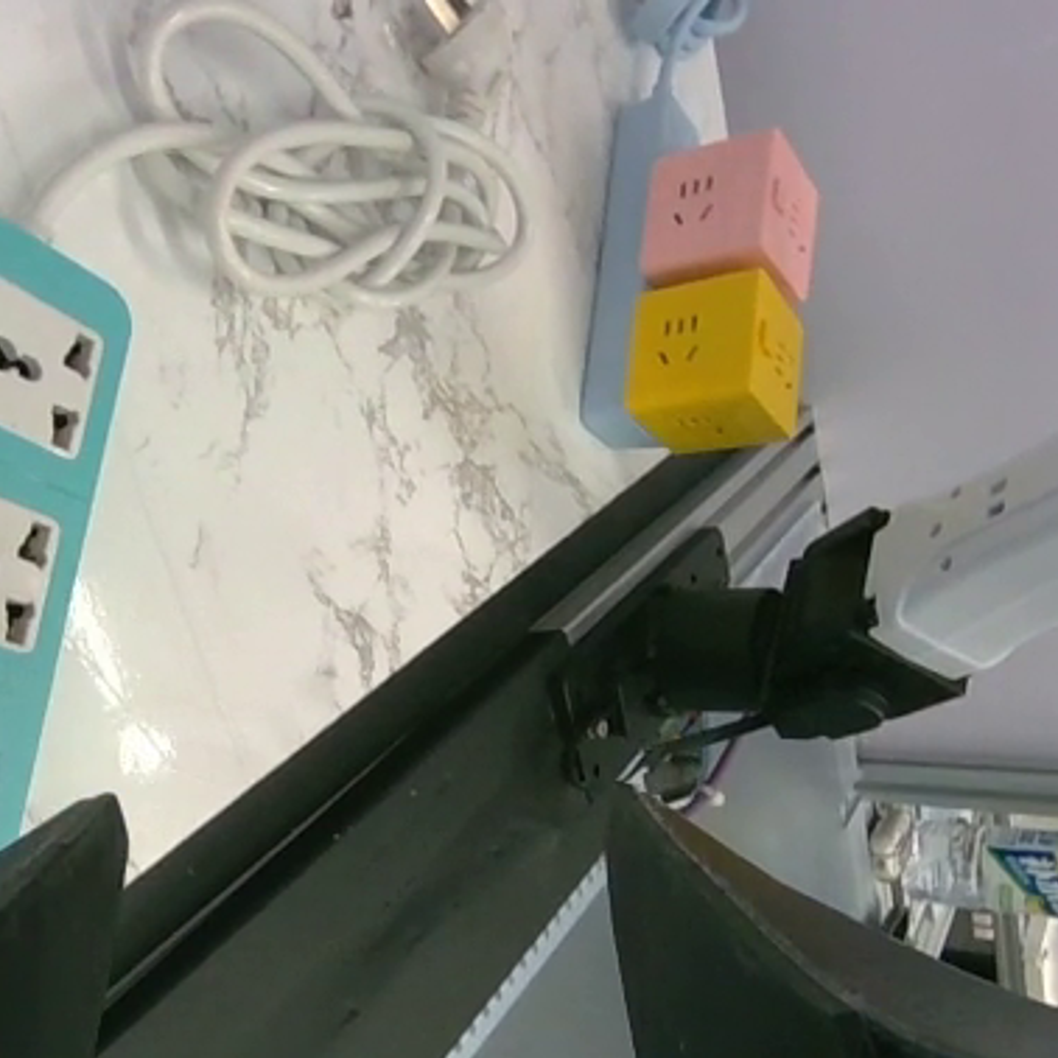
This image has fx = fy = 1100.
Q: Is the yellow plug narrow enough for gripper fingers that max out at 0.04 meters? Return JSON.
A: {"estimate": false}
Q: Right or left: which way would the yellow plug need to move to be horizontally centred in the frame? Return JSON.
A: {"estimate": "left"}
